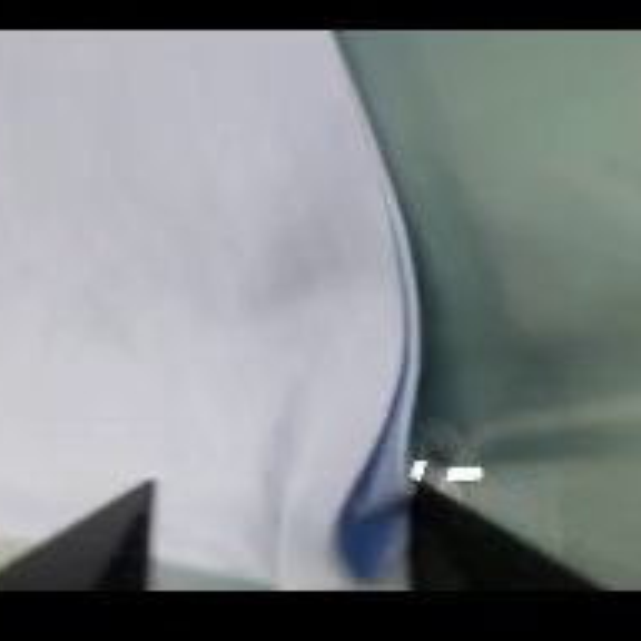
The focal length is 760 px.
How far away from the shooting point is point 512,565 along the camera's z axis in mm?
142

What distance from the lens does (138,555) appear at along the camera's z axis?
0.562 feet

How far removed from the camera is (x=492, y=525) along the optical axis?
163 mm

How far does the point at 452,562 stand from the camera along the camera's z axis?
159 millimetres

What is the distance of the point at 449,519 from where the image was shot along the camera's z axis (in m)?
0.17
